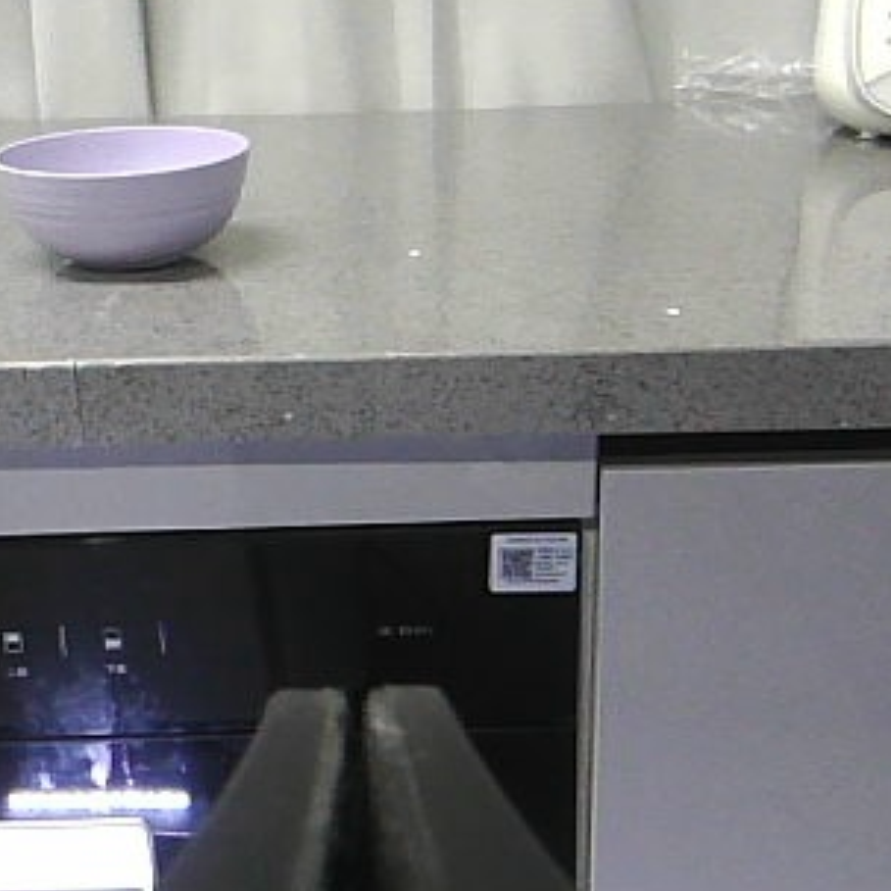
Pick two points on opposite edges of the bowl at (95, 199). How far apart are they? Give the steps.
Real size: about 11.4 cm
Edge pixels: (10, 205), (238, 190)
Apparent size = sqrt((238 - 10)^2 + (205 - 190)^2) = 228 px
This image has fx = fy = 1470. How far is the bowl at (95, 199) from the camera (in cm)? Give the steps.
Depth = focal length * real size / apparent size = 1470 * 11.4 / 228 = 73.5 cm
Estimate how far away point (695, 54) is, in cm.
121.9
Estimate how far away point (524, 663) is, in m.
0.69
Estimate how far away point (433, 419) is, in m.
0.63
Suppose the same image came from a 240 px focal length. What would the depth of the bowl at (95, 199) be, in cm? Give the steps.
Depth = focal length * real size / apparent size = 240 * 11.4 / 228 = 12.0 cm
